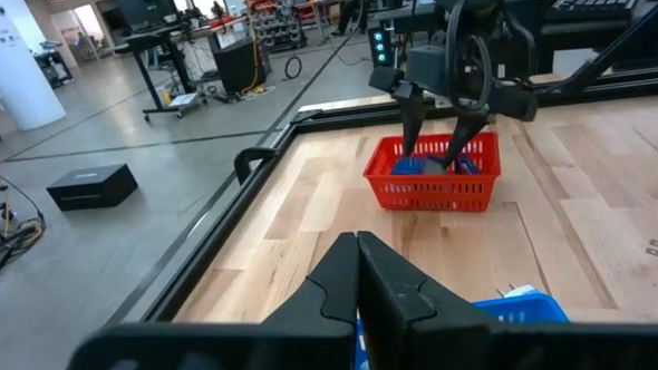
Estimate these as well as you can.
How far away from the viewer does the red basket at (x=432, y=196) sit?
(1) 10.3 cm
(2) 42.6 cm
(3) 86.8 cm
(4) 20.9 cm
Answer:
(2)
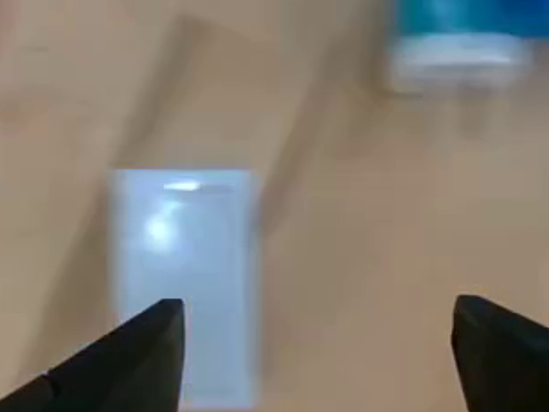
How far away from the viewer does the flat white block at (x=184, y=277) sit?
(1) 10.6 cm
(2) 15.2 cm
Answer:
(2)
